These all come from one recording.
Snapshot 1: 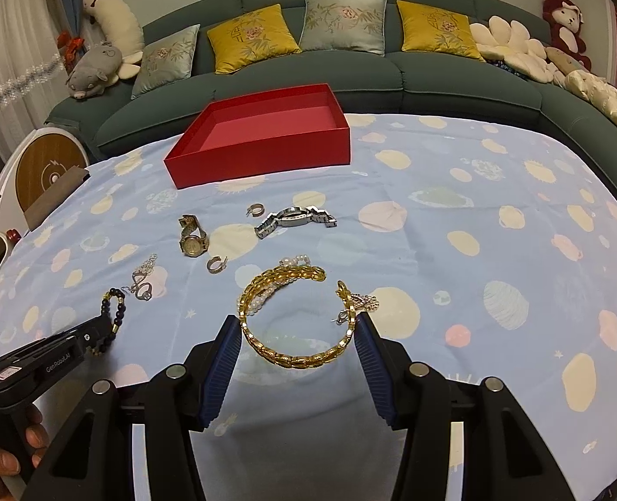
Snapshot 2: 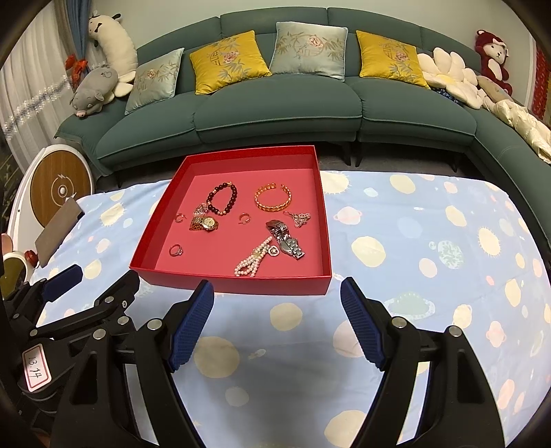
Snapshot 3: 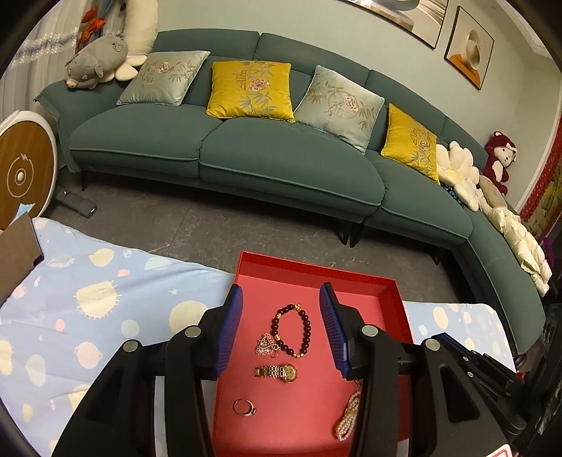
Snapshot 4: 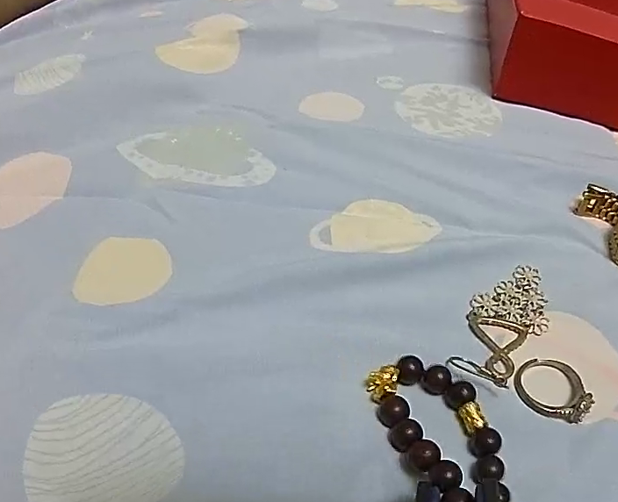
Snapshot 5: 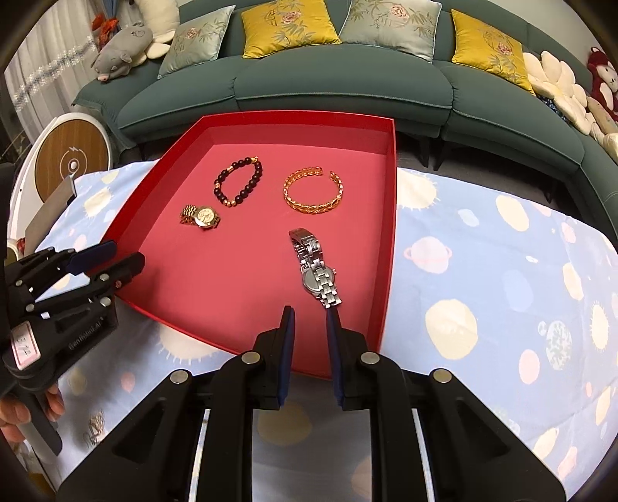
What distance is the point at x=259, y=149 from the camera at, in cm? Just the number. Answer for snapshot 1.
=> 30.1
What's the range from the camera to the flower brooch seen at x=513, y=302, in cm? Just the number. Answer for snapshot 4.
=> 16.7
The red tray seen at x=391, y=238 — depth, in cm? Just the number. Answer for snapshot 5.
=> 14.3
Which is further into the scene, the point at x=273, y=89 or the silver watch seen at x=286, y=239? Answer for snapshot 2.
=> point at x=273, y=89
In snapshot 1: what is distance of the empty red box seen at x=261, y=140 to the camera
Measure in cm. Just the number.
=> 29.3
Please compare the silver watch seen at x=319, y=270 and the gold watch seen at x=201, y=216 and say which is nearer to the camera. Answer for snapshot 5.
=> silver watch
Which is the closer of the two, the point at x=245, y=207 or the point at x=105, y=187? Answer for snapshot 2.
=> point at x=245, y=207
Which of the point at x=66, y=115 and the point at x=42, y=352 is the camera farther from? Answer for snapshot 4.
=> point at x=66, y=115
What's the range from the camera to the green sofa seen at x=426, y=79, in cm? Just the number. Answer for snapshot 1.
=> 75.9
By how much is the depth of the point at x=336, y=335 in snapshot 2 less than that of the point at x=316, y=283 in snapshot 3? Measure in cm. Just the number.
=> 11.4
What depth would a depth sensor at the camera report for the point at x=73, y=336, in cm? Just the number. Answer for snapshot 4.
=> 15.9
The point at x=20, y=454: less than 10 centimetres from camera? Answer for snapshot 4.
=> no
